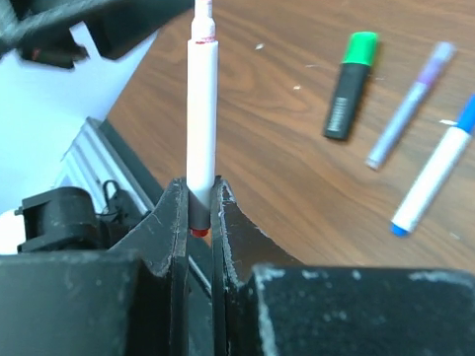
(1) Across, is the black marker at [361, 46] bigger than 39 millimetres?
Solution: Nope.
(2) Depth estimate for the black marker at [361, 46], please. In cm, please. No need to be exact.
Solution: 36 centimetres, roughly.
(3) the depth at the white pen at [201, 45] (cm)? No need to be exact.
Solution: Approximately 11 centimetres.
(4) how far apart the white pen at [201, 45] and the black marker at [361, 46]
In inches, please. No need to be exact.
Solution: I'd say 12 inches.
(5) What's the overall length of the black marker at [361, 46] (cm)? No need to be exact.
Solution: 10 centimetres or so.
